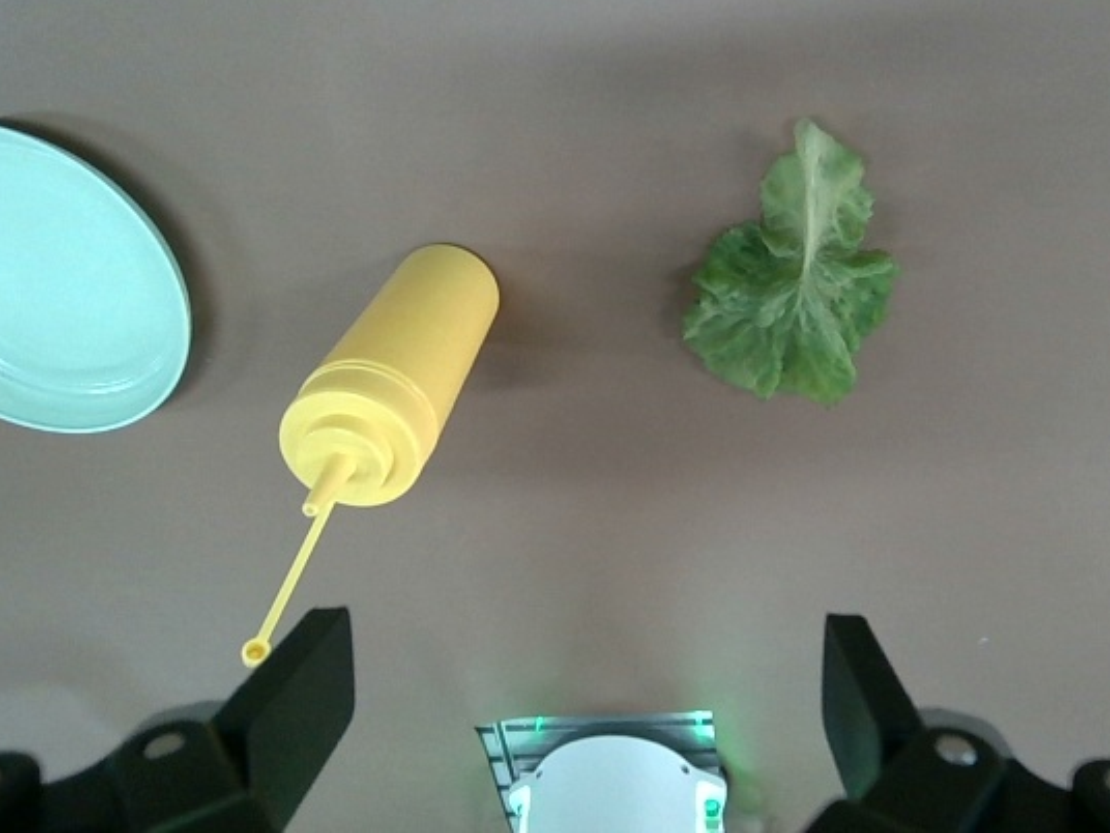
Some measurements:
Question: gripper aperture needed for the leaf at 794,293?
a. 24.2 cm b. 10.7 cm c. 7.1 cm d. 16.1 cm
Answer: b.

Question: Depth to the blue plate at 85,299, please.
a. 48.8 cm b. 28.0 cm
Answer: a.

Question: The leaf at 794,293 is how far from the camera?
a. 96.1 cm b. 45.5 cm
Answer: b.

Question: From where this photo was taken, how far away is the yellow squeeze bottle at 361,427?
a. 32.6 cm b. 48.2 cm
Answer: a.

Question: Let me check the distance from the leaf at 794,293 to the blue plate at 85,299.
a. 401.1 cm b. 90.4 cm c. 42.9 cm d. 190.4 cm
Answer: c.

